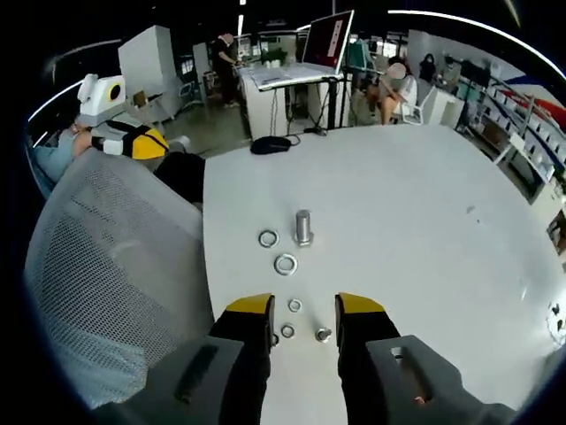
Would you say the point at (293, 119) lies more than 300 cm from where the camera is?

no

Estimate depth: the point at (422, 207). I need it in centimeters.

34 cm

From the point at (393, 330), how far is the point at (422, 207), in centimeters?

37 cm

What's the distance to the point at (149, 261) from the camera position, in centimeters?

20 cm

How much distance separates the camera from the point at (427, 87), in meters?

1.39 m

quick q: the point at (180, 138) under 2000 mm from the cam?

yes

